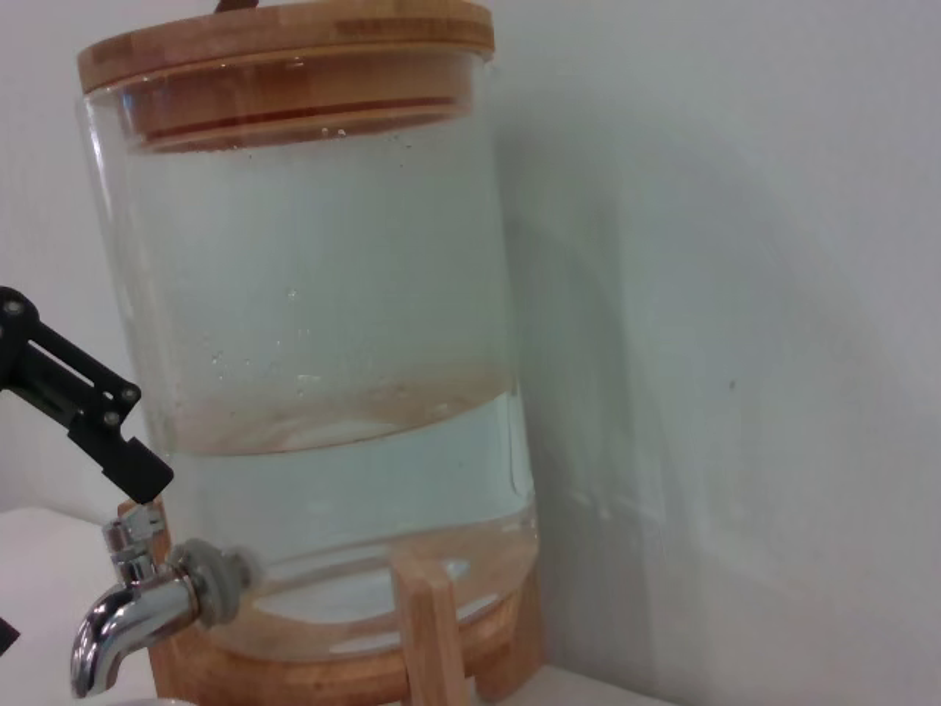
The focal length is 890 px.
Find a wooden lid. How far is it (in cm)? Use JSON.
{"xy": [328, 25], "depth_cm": 27.4}
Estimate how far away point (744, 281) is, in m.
0.376
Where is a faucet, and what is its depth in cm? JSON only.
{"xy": [158, 599], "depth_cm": 31.3}
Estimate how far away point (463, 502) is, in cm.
33.3
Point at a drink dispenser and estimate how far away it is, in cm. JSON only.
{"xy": [291, 155], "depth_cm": 29.1}
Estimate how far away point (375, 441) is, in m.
0.314
